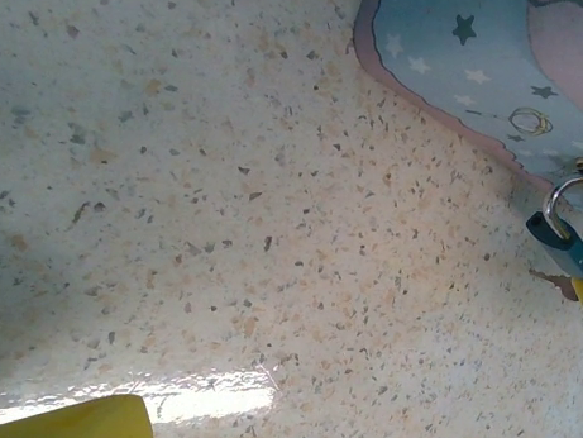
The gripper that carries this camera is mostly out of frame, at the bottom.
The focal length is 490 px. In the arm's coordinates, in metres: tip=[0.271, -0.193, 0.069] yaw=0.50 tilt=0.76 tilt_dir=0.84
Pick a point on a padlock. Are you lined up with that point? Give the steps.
Padlock: at (563, 244)
Spot straight below the gripper: (229, 326)
Gap right in the image ≈ 0.113 m
Gap up in the image ≈ 0.011 m
Image right, in the arm's axes = (cos(yaw), sin(yaw)) = (cos(0.50), sin(0.50)) = (0.878, 0.479)
Image up, in the arm's axes = (-sin(yaw), cos(yaw)) = (-0.479, 0.878)
Move = gap right * image right + gap up * image up = 0.113 * (0.878, 0.479) + 0.011 * (-0.479, 0.878) = (0.094, 0.064) m
Goal = tip + move = (0.271, -0.193) + (0.094, 0.064) = (0.365, -0.129) m
Length of the move = sqrt(0.094^2 + 0.064^2) = 0.114 m
Lined up (within 0.02 m)? 0.114 >= 0.02, so no
